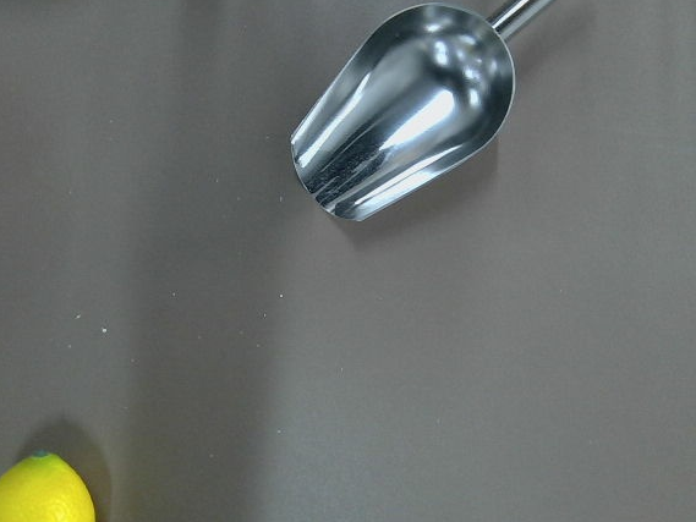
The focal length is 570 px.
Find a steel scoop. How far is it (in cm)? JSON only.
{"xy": [405, 108], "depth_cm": 34.6}
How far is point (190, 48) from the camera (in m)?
0.379
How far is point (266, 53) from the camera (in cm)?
37.8
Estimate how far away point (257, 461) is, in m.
0.361
